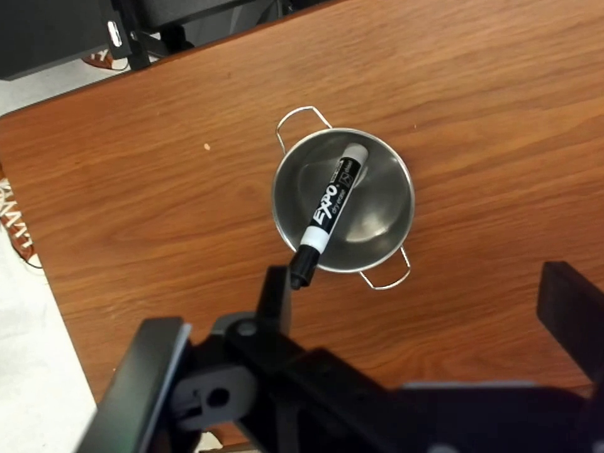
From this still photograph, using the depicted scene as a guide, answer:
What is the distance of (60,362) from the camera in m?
1.43

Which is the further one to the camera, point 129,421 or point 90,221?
point 90,221

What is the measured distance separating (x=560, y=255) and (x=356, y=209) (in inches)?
6.53

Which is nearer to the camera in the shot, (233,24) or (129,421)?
(129,421)

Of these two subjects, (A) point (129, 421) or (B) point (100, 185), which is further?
(B) point (100, 185)

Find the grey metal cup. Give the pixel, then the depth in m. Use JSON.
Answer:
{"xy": [384, 207], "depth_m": 0.364}

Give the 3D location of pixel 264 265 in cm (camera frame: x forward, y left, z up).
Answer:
(40.5, 3.2, -3.4)

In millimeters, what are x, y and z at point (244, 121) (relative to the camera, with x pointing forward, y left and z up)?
(379, 46, 86)

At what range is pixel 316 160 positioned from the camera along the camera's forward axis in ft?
1.20

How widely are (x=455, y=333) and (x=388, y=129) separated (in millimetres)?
180

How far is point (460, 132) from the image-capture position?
1.136 ft

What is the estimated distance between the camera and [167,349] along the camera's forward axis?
106mm

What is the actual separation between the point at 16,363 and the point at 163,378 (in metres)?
1.65

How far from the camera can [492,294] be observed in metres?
0.37

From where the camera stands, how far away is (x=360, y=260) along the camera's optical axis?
1.093 feet

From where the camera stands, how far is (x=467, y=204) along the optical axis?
357 millimetres

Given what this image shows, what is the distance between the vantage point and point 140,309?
44.1 cm

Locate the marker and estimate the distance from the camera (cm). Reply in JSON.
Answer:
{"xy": [331, 198], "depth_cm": 31.5}

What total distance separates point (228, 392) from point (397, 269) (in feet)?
0.93
